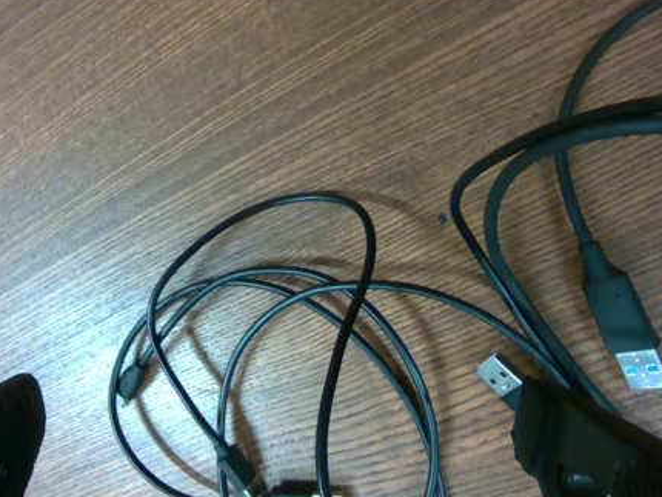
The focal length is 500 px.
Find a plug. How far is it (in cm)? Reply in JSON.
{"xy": [625, 328], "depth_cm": 16.0}
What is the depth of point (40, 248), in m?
0.255
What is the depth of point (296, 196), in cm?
20.8
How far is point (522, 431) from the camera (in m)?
0.097
